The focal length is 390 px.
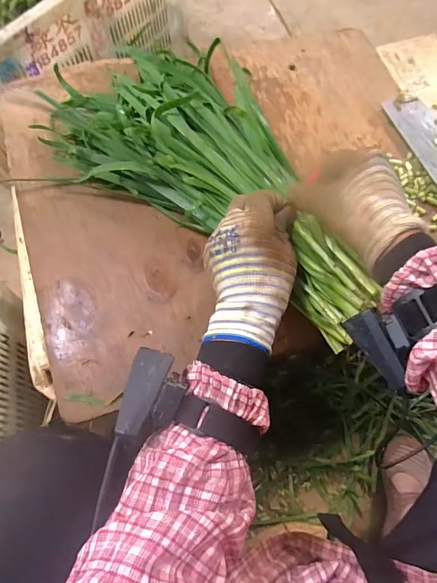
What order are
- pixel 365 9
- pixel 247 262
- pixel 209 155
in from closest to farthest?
pixel 247 262 → pixel 209 155 → pixel 365 9

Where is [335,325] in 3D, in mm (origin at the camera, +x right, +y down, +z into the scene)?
(108, 31, 352)

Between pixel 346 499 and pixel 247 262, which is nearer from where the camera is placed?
pixel 247 262

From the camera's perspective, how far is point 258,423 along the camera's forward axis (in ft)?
0.998

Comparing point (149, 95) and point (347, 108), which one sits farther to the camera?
point (347, 108)

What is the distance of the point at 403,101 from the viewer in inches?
20.72

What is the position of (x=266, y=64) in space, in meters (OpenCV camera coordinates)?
(0.069, -0.317, 0.567)

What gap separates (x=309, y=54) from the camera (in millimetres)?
571

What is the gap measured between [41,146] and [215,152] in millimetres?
255

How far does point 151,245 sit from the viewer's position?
1.550 ft

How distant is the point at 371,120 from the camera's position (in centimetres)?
52.1

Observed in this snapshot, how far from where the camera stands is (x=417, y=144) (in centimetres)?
49.5

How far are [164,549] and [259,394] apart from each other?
0.122 meters

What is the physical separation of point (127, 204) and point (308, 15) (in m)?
1.026

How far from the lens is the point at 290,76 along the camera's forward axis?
558mm

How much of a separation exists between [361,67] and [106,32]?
53.1 centimetres

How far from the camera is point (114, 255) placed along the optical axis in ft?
1.545

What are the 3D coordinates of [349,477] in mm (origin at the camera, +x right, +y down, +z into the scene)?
(242, 343, 685)

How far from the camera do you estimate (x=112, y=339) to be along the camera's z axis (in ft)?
1.410

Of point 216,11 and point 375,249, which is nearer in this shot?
point 375,249

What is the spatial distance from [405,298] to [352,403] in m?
0.489

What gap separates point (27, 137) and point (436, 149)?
0.527 meters

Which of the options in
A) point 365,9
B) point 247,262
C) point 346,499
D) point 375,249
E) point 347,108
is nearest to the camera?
point 375,249
